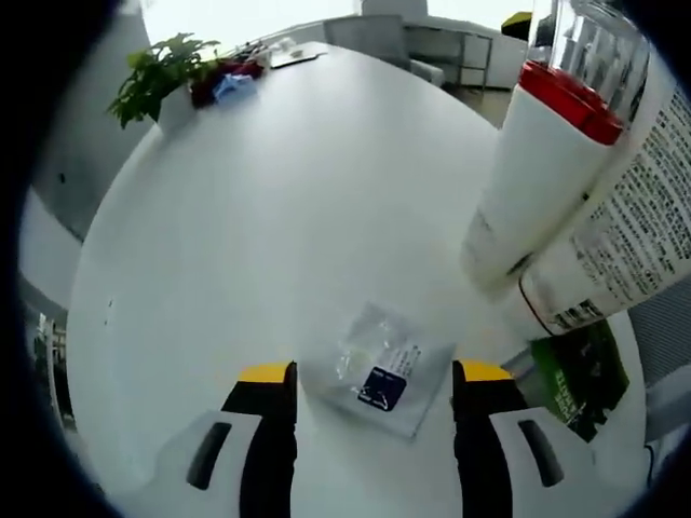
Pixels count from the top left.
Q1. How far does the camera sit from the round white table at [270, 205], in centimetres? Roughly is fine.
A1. about 19 centimetres

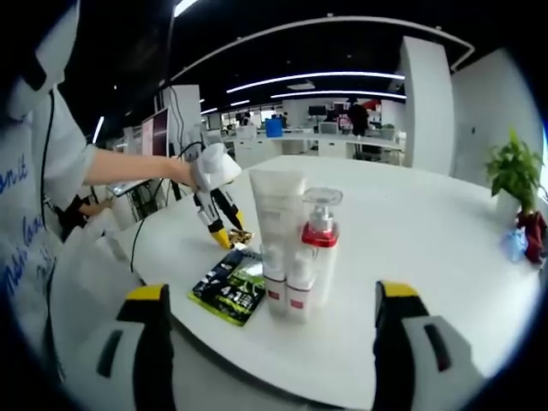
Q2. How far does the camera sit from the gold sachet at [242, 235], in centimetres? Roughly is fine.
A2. about 40 centimetres

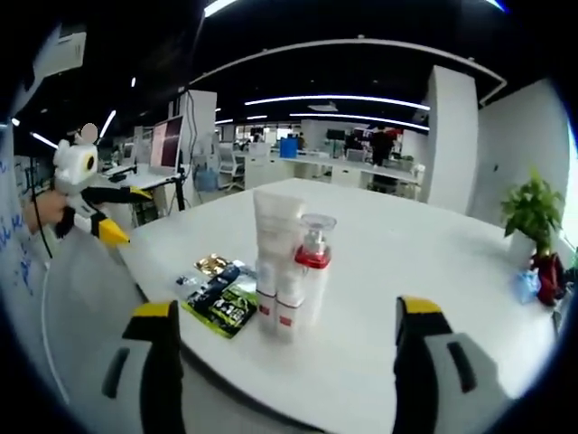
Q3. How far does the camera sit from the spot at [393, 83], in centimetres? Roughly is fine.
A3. about 272 centimetres

